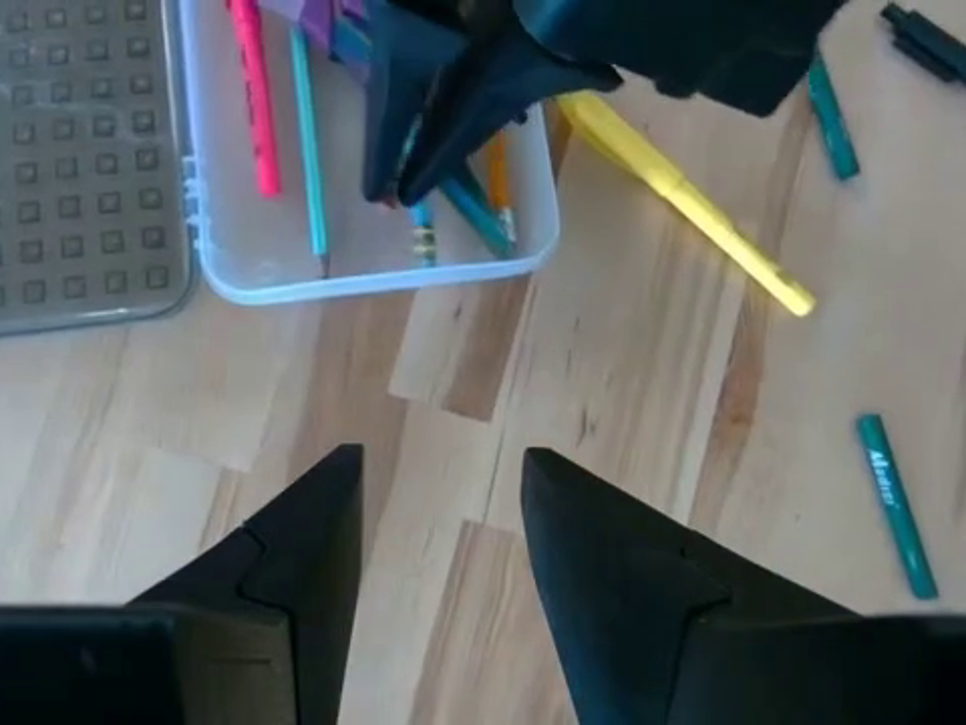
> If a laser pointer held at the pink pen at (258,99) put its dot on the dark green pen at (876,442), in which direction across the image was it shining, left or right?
right
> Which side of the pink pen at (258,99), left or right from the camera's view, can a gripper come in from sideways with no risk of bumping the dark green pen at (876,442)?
left
